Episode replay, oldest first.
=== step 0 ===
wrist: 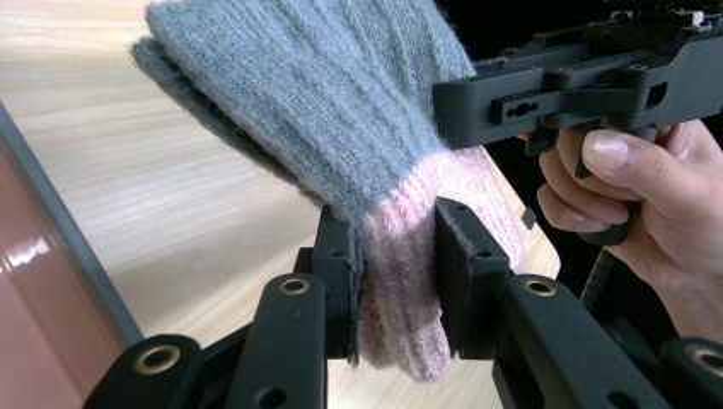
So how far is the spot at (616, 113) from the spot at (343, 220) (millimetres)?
roughly 110 millimetres

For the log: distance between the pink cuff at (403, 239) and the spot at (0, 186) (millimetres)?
Around 213 millimetres.

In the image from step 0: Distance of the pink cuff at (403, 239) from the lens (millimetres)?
The pink cuff at (403, 239) sits about 90 millimetres away.

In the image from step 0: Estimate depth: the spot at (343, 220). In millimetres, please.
The camera is 90 millimetres from the spot at (343, 220).

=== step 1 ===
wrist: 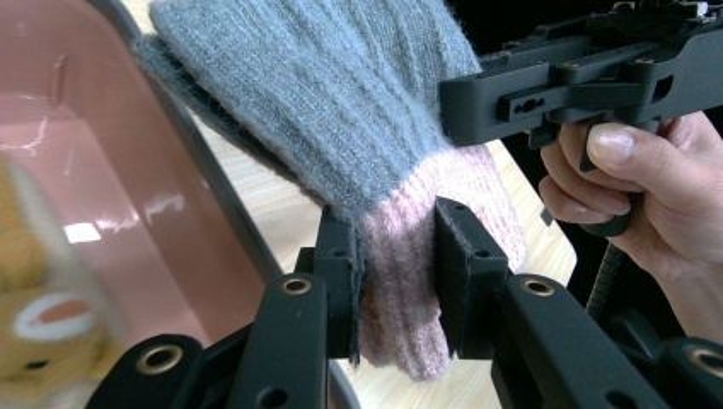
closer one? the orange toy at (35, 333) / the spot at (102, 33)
Looks like the orange toy at (35, 333).

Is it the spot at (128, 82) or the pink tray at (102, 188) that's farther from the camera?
the pink tray at (102, 188)

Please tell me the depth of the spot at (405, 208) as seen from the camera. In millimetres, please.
The depth is 93 millimetres.

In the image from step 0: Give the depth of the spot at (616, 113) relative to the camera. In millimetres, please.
It's roughly 131 millimetres from the lens.

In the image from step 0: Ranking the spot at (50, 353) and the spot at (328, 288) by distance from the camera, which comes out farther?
The spot at (50, 353), I'd say.

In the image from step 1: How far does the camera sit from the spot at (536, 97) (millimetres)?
131 millimetres.

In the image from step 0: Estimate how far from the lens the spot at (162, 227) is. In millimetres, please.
222 millimetres.

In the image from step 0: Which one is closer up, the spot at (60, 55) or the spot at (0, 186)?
That's the spot at (0, 186).

